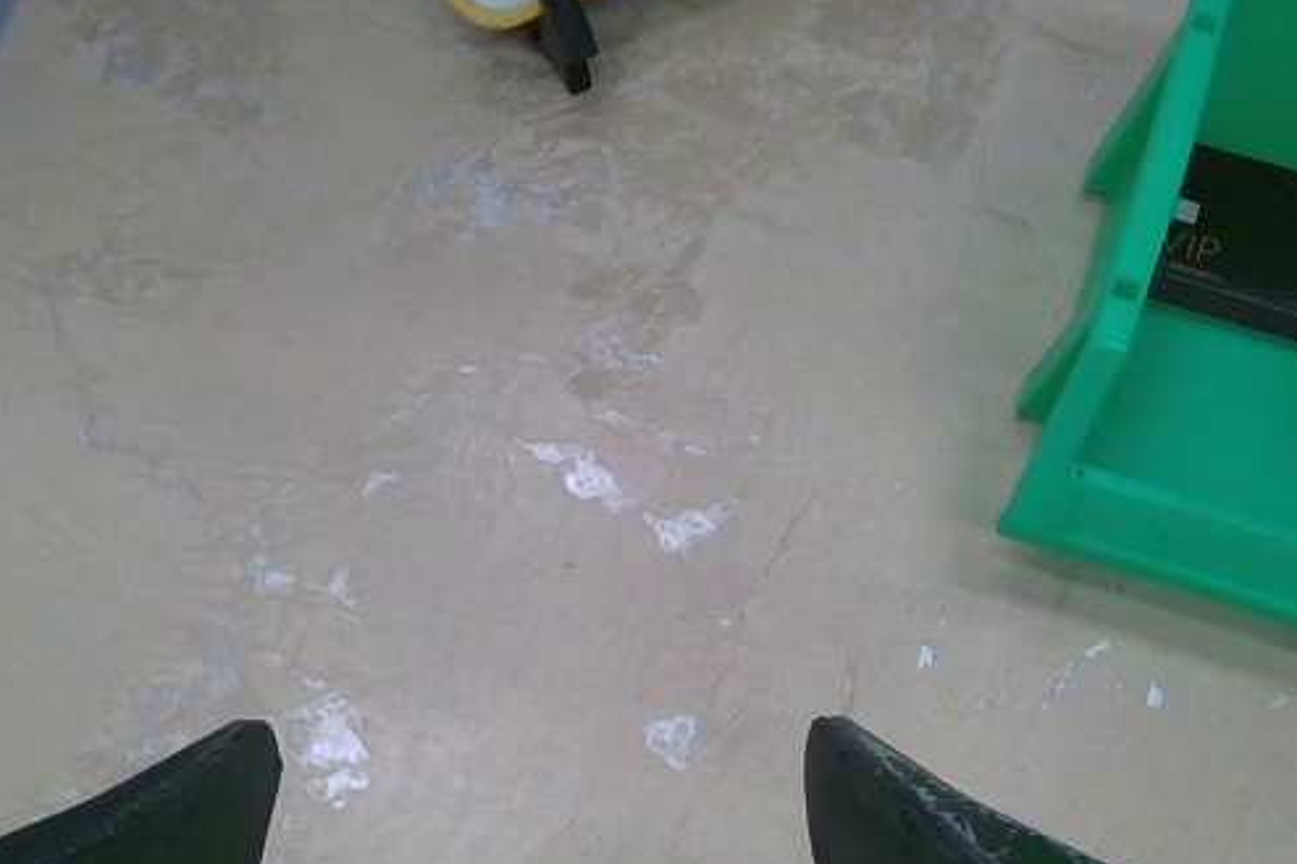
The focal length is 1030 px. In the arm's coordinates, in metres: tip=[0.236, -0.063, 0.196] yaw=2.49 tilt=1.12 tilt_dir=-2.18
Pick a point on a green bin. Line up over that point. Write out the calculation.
Green bin: pixel (1219, 458)
Where the gripper would land: (607, 814)
Gap right in the picture ~ 0.203 m
Gap up in the picture ~ 0.113 m
Picture right, in the arm's axes = (cos(yaw), sin(yaw)) = (cos(2.49), sin(2.49)) = (-0.795, 0.606)
Picture up, in the arm's axes = (-sin(yaw), cos(yaw)) = (-0.606, -0.795)
Move = gap right * picture right + gap up * picture up = 0.203 * (-0.795, 0.606) + 0.113 * (-0.606, -0.795) = (-0.230, 0.033) m
Goal = tip + move = (0.236, -0.063) + (-0.230, 0.033) = (0.006, -0.030) m
Distance to move = sqrt((-0.230)**2 + 0.033**2) = 0.232 m
Lined up already (within 0.02 m)? 0.232 >= 0.02, so no
